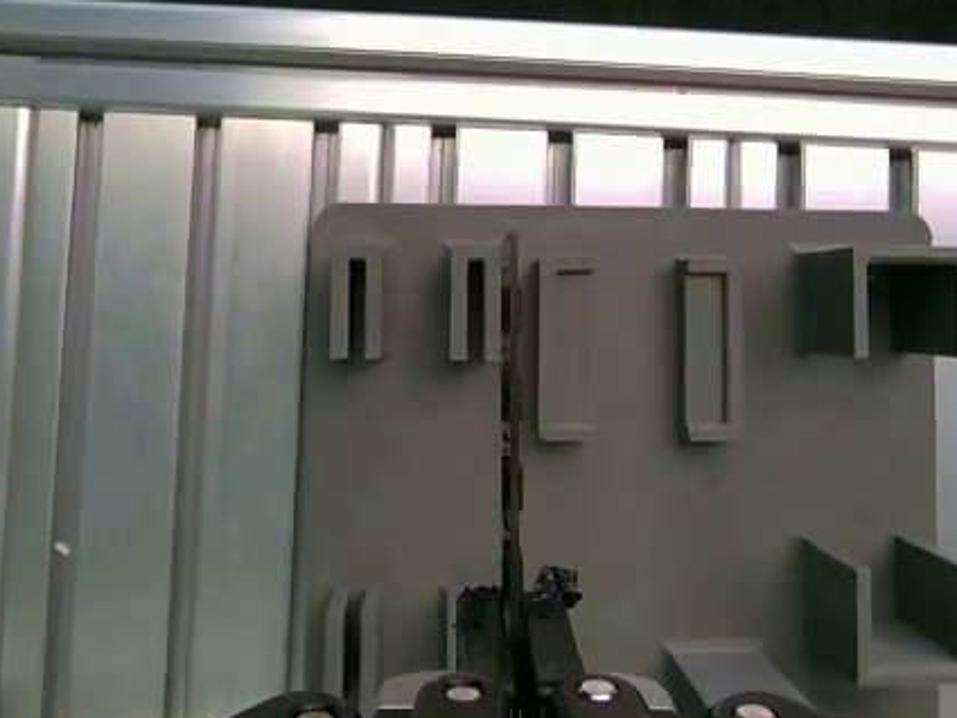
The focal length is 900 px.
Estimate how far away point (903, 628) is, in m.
0.281
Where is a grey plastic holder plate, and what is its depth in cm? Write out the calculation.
Position in the image: (734, 486)
Edge pixels: (300, 457), (934, 481)
Apparent size = √((934 - 300)² + (481 - 457)²) = 634 px
Actual size ≈ 21.0 cm
Depth = focal length · actual size / apparent size = 900 · 21.0 / 634 = 29.8 cm
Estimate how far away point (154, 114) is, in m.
0.299
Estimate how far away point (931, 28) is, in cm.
113.1
